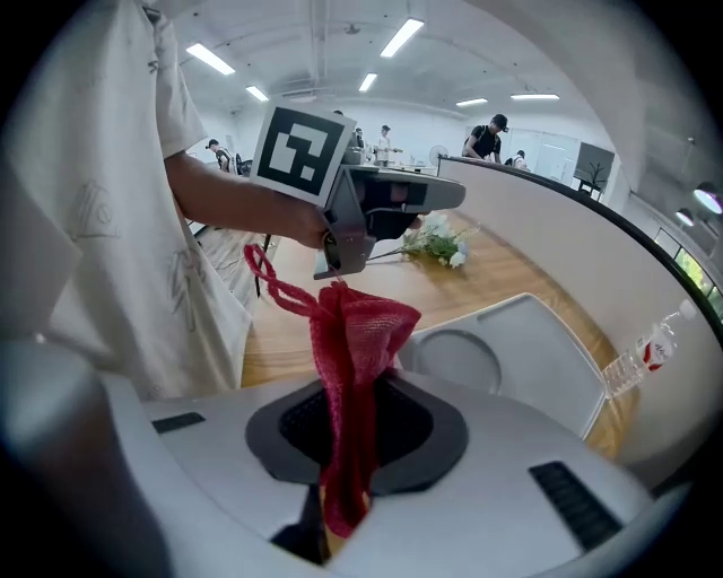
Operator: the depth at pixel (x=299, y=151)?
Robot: 10.0 centimetres
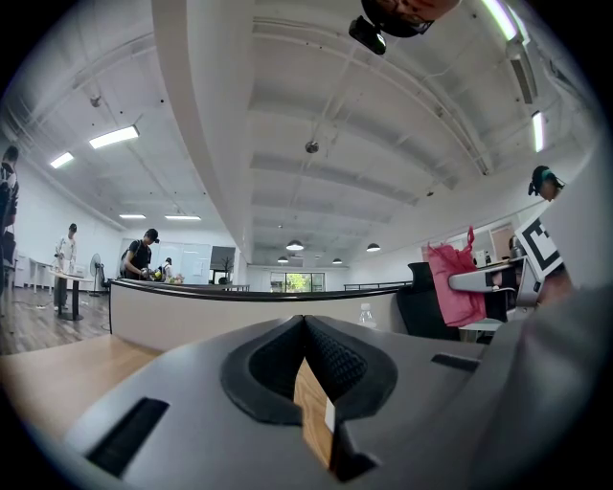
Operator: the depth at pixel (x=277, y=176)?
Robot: 331.1 centimetres
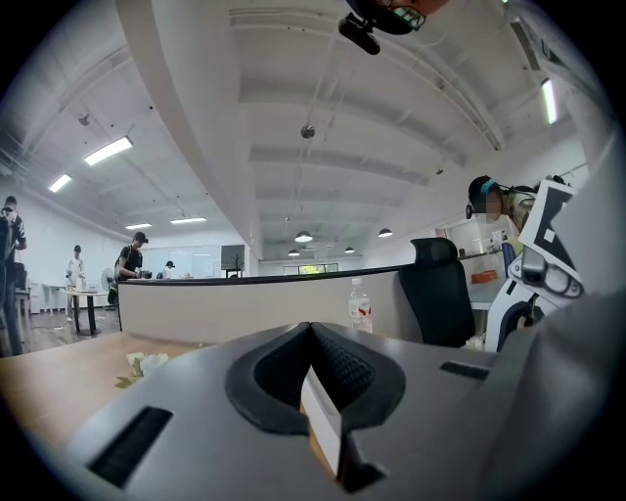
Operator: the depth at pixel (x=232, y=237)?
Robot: 485.5 centimetres
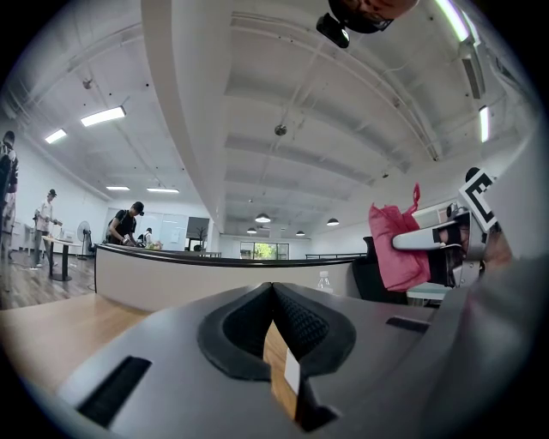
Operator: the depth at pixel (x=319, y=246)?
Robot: 579.0 centimetres
